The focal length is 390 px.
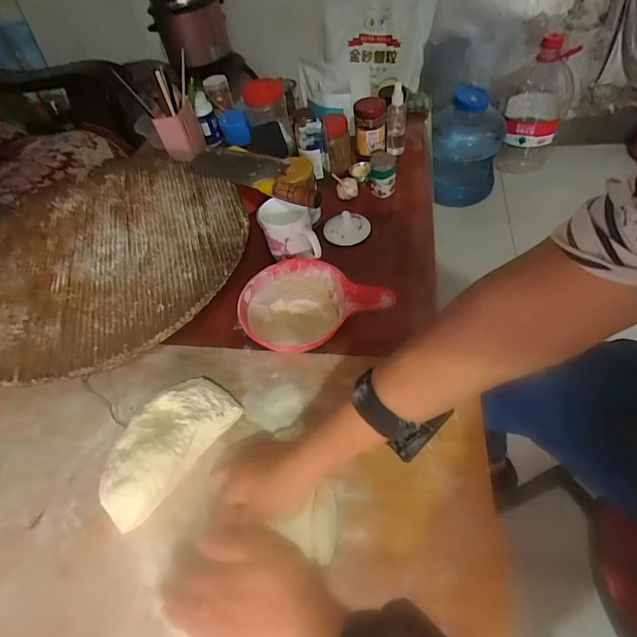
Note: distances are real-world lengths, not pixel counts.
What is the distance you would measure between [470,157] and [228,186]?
0.980 meters

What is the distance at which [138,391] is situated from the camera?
0.541 metres

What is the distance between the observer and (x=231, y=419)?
0.473 metres

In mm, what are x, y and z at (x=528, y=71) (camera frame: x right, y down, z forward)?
(740, -870, 1361)

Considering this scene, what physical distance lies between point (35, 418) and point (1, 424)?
4.5 cm

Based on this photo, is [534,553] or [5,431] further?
[534,553]

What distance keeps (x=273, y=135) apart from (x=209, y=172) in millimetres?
165

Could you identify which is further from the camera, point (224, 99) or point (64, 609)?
point (224, 99)

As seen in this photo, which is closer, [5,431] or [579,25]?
[5,431]

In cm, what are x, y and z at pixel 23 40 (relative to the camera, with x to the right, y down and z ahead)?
(-108.4, -102.5, 142.3)

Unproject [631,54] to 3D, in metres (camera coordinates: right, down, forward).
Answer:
(1.107, -0.934, 1.369)

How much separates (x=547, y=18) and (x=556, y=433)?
150.3cm

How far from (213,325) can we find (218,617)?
400 mm

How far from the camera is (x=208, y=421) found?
45.3 centimetres

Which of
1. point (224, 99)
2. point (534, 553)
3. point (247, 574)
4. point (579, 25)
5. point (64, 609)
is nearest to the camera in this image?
point (247, 574)

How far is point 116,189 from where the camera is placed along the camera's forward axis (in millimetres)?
679

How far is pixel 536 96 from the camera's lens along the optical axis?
4.539 feet

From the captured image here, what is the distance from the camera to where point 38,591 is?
0.400 m

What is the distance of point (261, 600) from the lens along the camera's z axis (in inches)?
12.28

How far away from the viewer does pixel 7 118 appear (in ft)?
4.594

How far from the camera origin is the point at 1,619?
389 mm

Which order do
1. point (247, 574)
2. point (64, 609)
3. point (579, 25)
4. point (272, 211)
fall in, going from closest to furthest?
point (247, 574), point (64, 609), point (272, 211), point (579, 25)

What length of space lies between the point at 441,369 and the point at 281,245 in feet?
1.310
